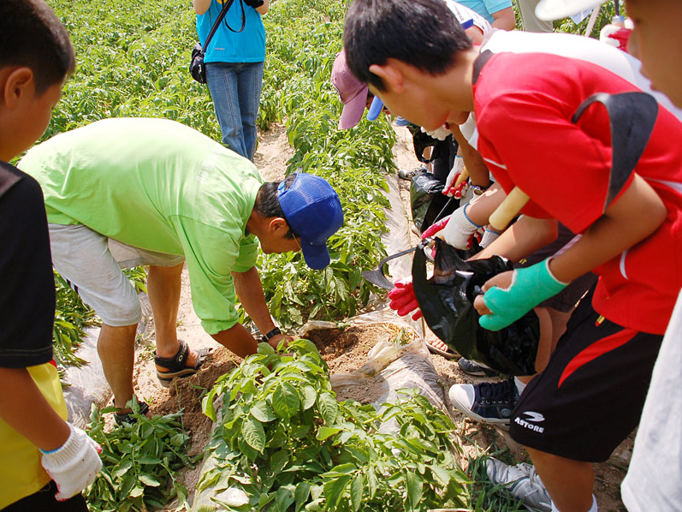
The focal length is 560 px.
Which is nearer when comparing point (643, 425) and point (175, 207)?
point (643, 425)

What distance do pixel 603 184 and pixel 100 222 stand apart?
74.6 inches

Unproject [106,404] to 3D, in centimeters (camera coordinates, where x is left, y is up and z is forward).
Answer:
(119, -76, 285)

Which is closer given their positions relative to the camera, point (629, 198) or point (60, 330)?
point (629, 198)

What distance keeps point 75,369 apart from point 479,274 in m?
2.29

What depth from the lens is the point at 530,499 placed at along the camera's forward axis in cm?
198

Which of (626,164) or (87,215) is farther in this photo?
(87,215)

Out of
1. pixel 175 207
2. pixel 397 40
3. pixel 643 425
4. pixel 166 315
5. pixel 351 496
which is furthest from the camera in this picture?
pixel 166 315

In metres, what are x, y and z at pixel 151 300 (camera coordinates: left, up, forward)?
(0.95, -0.22, 2.80)

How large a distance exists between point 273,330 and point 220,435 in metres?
0.66

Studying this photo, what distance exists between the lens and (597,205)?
3.70ft

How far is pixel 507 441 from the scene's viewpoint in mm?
2308

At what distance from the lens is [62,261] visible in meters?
2.31

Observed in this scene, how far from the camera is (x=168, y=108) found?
5.58 metres

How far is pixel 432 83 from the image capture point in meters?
1.39

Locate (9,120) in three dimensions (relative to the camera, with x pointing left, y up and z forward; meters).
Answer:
(0.69, 0.28, 1.16)

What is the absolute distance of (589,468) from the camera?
5.24 feet

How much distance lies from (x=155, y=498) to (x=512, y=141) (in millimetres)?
2019

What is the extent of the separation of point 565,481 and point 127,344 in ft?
5.94

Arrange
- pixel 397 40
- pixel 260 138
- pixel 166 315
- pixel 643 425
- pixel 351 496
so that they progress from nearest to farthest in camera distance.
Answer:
1. pixel 643 425
2. pixel 397 40
3. pixel 351 496
4. pixel 166 315
5. pixel 260 138

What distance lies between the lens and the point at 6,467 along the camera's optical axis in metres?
1.27

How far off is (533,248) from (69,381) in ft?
7.83

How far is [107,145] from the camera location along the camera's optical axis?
2.20 meters
